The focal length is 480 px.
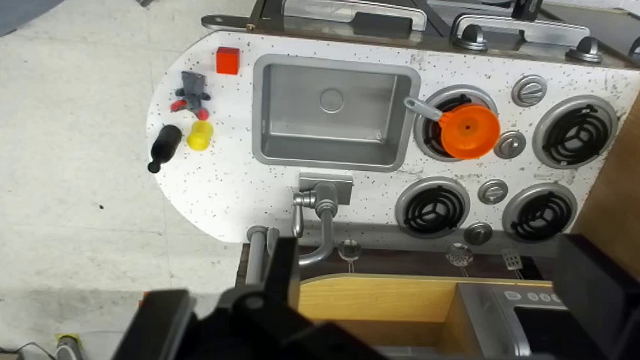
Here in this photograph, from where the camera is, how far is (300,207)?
2.853 ft

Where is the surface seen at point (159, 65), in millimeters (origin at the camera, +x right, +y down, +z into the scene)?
(-421, -302, 1293)

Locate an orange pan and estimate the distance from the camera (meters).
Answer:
[470, 131], 0.733 meters

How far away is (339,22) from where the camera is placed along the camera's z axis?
780 millimetres

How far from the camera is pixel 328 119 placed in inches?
31.99

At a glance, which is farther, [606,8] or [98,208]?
[98,208]

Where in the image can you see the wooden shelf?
(381, 294)

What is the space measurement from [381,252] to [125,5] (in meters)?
0.878

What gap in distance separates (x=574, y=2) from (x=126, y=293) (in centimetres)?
168.0

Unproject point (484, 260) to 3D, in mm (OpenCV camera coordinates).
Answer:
(310, 152, 874)

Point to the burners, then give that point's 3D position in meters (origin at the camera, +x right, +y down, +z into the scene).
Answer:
[433,135], at (0.187, -0.073, 0.773)

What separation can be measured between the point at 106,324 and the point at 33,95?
924 millimetres

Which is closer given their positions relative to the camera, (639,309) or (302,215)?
(639,309)

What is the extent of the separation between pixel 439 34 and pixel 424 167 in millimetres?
220

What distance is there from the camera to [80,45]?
126.5cm

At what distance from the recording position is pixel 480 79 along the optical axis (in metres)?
0.718

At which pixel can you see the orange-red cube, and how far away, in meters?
[227,61], 0.698 meters

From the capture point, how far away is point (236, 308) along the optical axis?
0.366ft

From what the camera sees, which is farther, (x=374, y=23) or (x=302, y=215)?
(x=302, y=215)

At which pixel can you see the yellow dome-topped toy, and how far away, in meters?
(200, 136), 0.775 meters

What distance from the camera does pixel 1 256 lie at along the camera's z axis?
5.441 ft

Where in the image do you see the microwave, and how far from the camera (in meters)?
[491,315], 0.653 meters

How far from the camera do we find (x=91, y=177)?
1489 millimetres
